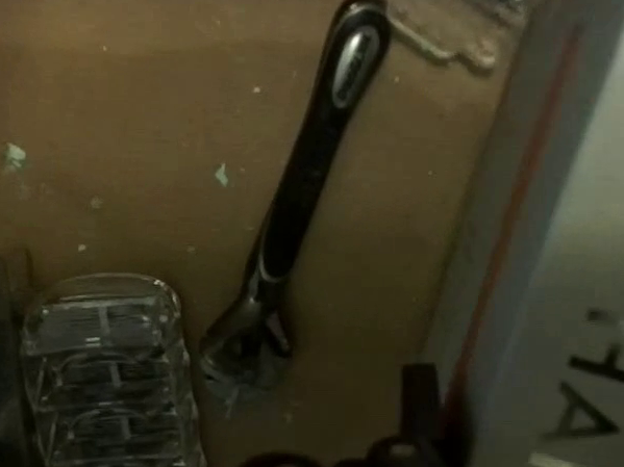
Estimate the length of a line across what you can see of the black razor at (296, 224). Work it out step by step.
Real size ≈ 12.6 cm
Endpoints: (226, 399), (385, 4)
Apparent size = √((385 − 226)² + (399 − 4)²) = 426 px
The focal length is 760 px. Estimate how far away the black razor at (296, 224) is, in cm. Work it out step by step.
Depth = focal length × real size ÷ apparent size = 760 × 12.6 ÷ 426 = 22.5 cm
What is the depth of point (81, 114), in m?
0.228
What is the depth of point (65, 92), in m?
0.226
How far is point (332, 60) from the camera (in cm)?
21.2
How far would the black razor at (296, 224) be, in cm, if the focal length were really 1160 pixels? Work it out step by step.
Depth = focal length × real size ÷ apparent size = 1160 × 12.6 ÷ 426 = 34.3 cm
